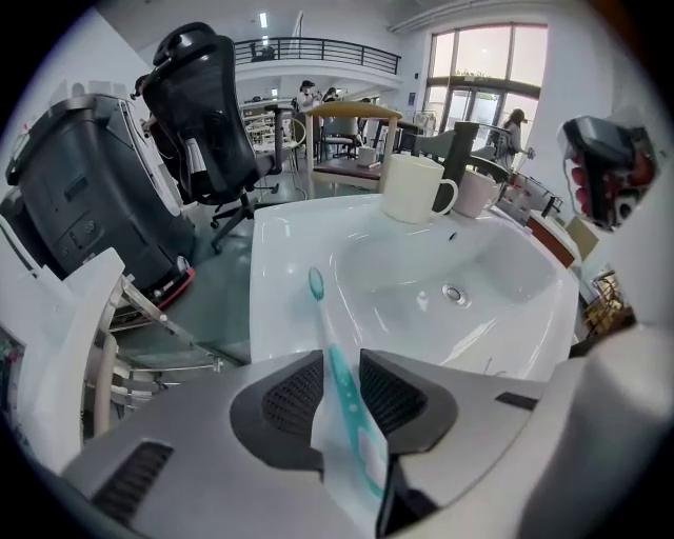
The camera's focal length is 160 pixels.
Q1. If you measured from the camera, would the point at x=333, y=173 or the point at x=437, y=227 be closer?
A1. The point at x=437, y=227.

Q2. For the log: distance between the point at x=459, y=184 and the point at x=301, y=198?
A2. Approximately 1.42 meters.

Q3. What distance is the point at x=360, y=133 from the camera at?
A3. Approximately 2.12 meters.

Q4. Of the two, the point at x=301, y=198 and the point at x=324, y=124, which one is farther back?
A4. The point at x=324, y=124.

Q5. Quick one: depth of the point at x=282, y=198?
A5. Approximately 1.41 meters.

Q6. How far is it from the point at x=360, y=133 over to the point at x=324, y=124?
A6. Approximately 0.80 meters.

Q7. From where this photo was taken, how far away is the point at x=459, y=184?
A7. Approximately 0.24 meters.

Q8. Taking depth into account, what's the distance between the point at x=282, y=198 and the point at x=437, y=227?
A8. Approximately 1.51 meters.

